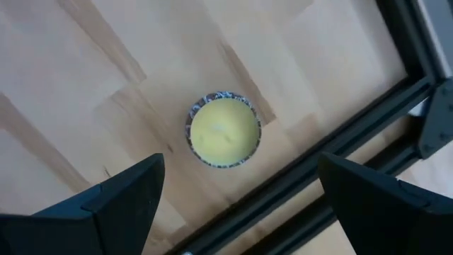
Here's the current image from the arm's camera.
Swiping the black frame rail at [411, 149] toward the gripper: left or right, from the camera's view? left
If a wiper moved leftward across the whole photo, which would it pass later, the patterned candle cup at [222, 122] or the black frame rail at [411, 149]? the patterned candle cup
